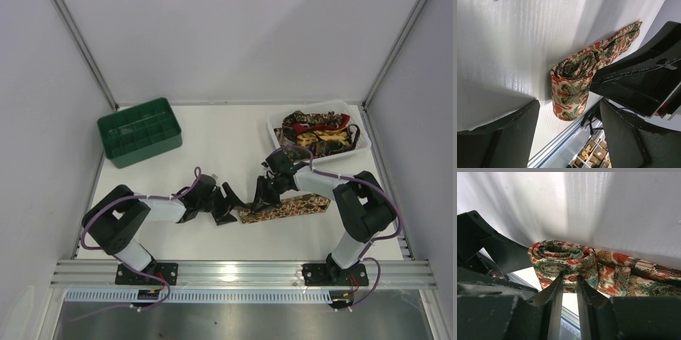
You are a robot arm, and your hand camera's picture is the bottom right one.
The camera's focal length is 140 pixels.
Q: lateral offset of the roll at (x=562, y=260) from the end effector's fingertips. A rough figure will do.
left: 4 mm

